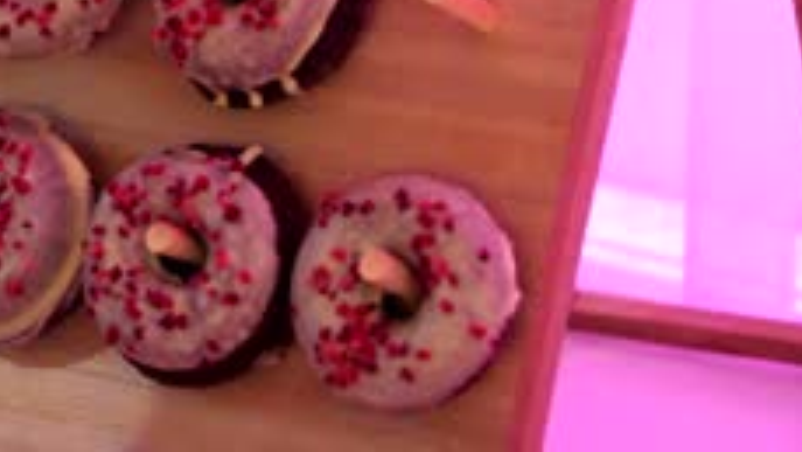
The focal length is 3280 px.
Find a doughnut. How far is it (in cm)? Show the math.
Position in the image: (404, 292)
Edges: (362, 404), (439, 180)
Size in pixels = sqrt((439 - 362)^2 + (404 - 180)^2) = 237 px
Actual size: about 8.3 cm
Depth = focal length * actual size / size in pixels = 3280 * 8.3 / 237 = 114.9 cm
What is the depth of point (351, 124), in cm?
119.9
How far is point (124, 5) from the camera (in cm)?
126.0
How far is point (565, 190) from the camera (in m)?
1.150
